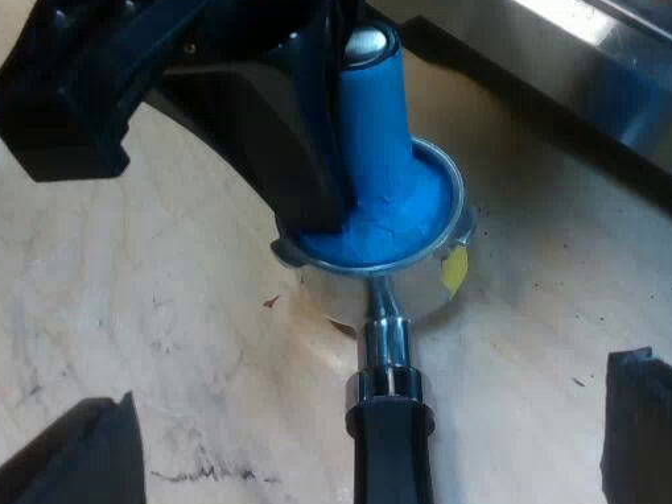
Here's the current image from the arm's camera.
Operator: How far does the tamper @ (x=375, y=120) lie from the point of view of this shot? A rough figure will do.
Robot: 21 cm
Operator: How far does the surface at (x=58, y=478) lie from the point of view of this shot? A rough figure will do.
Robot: 8 cm
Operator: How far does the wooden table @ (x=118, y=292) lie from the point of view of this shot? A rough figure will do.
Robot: 29 cm
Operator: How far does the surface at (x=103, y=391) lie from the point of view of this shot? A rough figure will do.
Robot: 27 cm
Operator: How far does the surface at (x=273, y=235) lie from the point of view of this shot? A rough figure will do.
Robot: 29 cm
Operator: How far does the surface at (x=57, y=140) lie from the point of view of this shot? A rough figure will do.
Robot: 14 cm
